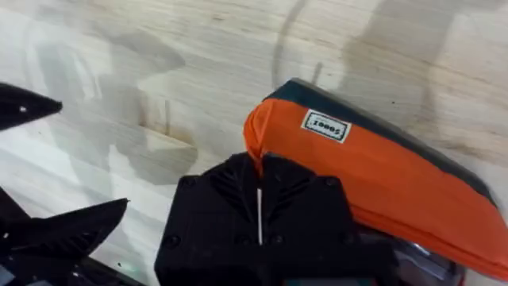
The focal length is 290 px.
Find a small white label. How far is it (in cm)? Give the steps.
Pixel: (320, 123)
Endpoints: (305, 117), (348, 134)
Apparent span = √((348 - 305)² + (134 - 117)²) = 46 px
True span ≈ 3.7 cm
Distance from the camera = focal length · true span / apparent span = 290 · 3.7 / 46 = 23.3 cm
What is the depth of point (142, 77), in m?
0.336
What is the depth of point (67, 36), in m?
0.353
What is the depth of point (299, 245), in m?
0.108
